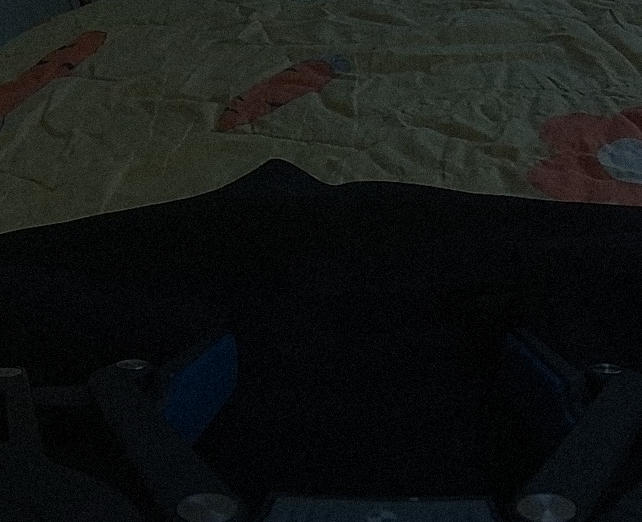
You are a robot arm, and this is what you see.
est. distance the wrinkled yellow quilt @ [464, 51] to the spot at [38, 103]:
307 mm
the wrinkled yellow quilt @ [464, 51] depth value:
329 mm
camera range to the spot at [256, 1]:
521 mm
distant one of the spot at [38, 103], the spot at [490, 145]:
the spot at [38, 103]
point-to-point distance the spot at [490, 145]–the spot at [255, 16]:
303 mm
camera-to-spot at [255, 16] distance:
464 mm
